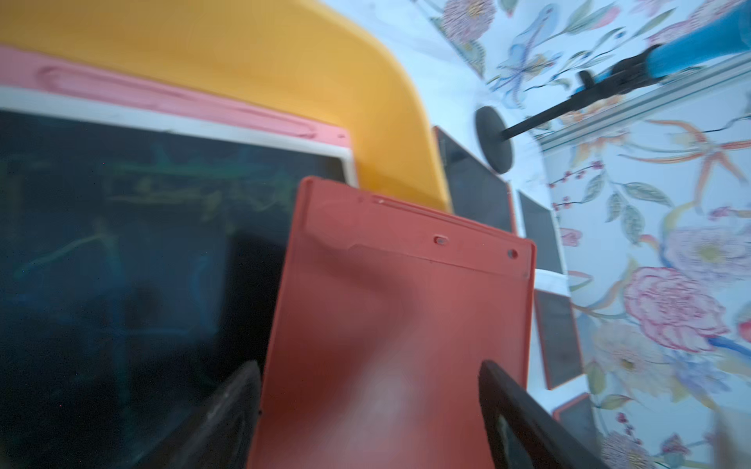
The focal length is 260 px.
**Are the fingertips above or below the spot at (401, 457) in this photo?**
Above

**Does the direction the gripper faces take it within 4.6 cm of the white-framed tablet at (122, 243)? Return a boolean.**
False

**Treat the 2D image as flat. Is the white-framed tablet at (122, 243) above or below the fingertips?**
Above

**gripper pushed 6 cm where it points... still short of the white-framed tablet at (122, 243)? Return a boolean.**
False

